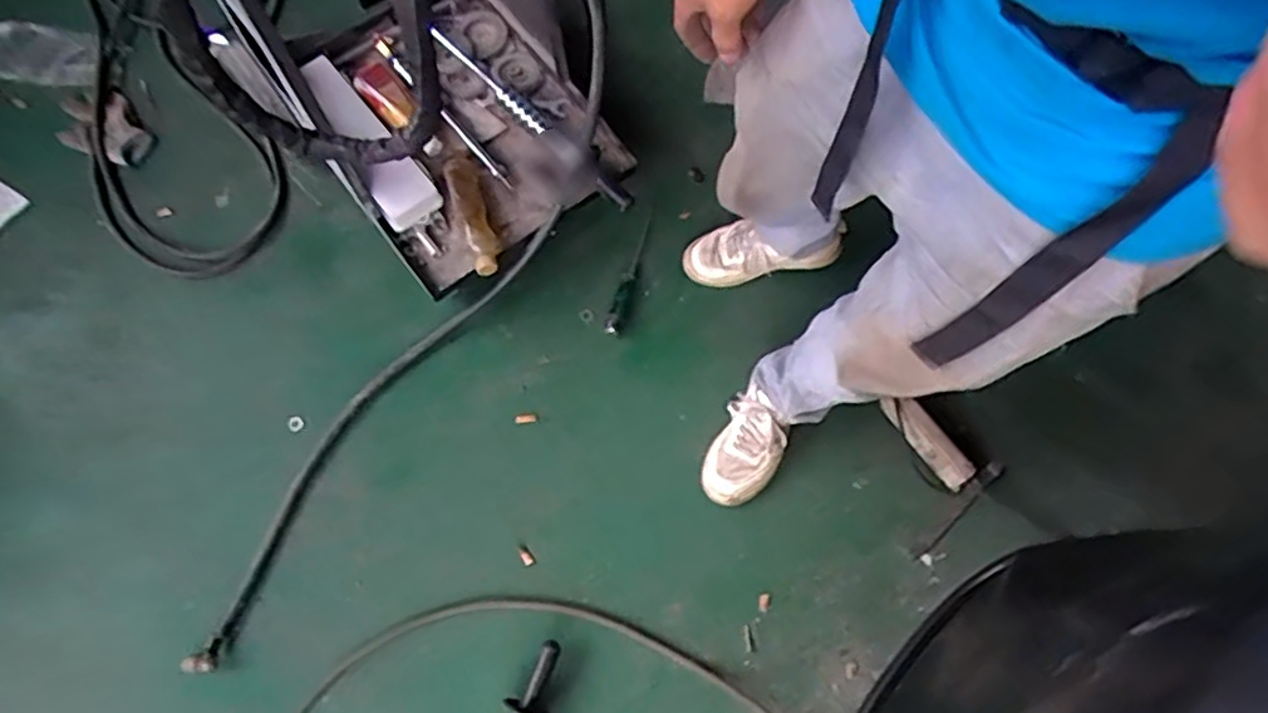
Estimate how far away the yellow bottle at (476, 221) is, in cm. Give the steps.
Edges: (454, 154), (491, 275)
Real size across the view ~ 20.0 cm
Apparent size = sqrt((491 - 454)**2 + (275 - 154)**2) = 127 px
Focal length ~ 750 px
Depth = focal length * real size / apparent size = 750 * 20.0 / 127 = 118.1 cm
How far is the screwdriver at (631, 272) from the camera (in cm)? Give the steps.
Edges: (653, 209), (610, 335)
Real size across the view ~ 22.6 cm
Apparent size = sqrt((653 - 610)**2 + (335 - 209)**2) = 133 px
Depth = focal length * real size / apparent size = 750 * 22.6 / 133 = 127.4 cm
